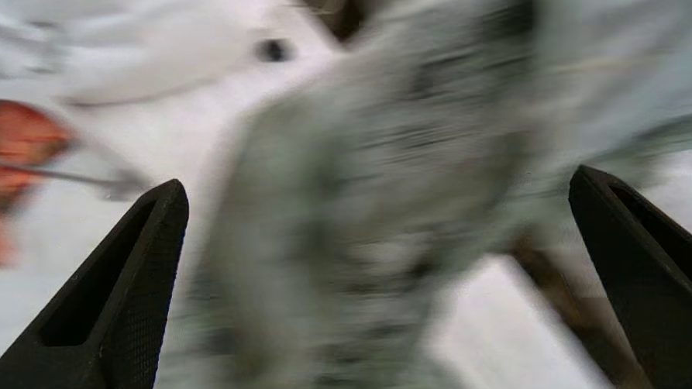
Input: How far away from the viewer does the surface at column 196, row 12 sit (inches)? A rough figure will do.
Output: Roughly 34in.
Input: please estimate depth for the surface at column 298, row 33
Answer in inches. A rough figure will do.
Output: I'd say 47in.
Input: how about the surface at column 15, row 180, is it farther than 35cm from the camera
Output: yes
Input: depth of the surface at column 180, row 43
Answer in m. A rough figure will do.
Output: I'd estimate 0.86m.
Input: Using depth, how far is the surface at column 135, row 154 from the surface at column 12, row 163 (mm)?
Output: 172mm or so.
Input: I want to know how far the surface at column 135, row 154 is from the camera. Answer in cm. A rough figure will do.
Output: About 81cm.
